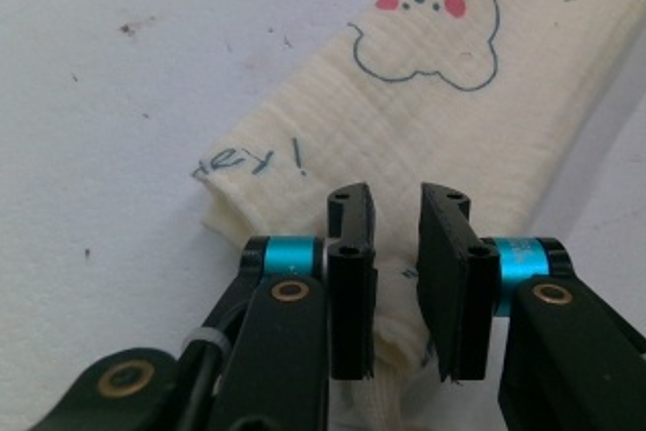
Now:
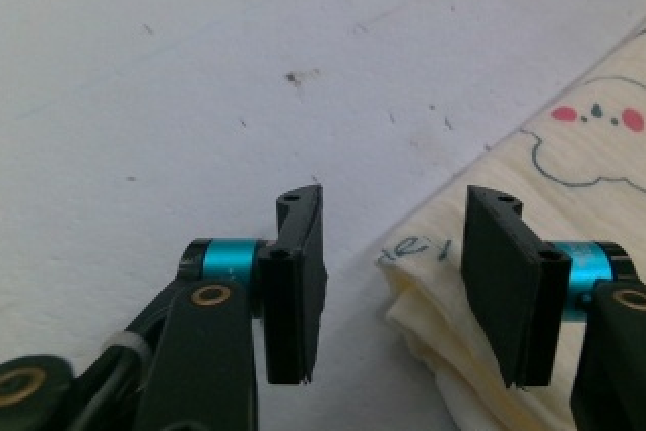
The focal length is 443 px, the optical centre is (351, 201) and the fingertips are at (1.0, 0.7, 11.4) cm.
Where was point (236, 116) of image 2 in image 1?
[68, 74]
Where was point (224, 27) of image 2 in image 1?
out of view
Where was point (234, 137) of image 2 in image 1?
[65, 92]
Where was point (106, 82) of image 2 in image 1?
out of view
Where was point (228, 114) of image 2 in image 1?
[60, 73]
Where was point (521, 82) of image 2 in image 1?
out of view
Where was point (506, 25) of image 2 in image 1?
out of view
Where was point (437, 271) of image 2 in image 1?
[249, 185]
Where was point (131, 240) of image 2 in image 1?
out of view
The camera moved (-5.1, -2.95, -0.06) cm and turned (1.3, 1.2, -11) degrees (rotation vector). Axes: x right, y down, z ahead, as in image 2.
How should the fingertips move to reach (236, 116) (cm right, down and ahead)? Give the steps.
Match in image 1: (68, 74)
Lens distortion: small
With the camera's turn undone = (68, 74) rotated by (-1.3, -1.2, 11) degrees = (86, 30)
Parallax in x = 86 - 236 = -150 px
Pixels from centre = 86 - 351 = -265 px
Depth = (focal length * move right - pixels from centre * move ahead) / parallax = (443 * (-5.1) - (-265) * (-0.06)) / (-150) = (-2259.3 - 15.9) / (-150) = -2275.2 / (-150) = 15.2 cm
Right of the camera = (x - centre x) * depth / focal length = (236 - 351) * 15.2 / 443 = -3.9 cm
Down from the camera = (y - centre y) * depth / focal length = (116 - 201) * 15.2 / 443 = -2.9 cm
Offset = (right, down, depth) - fingertips = (-3.9, -2.9, 15.2) - (1.0, 0.7, 11.4) = (-4.9, -3.6, 3.8) cm
Would the fingertips close on that exact spot? no
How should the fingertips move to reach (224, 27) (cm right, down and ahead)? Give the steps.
Match in image 1: out of view, so can't triangulate
Estimated depth ~ 17.0 cm
Right of the camera = (x - centre x) * depth / focal length = (224 - 351) * 17.0 / 443 = -4.9 cm
Down from the camera = (y - centre y) * depth / focal length = (27 - 201) * 17.0 / 443 = -6.7 cm
Offset = (right, down, depth) - fingertips = (-4.9, -6.7, 17.0) - (1.0, 0.7, 11.4) = (-5.9, -7.4, 5.6) cm
Would the fingertips close on that exact spot? no
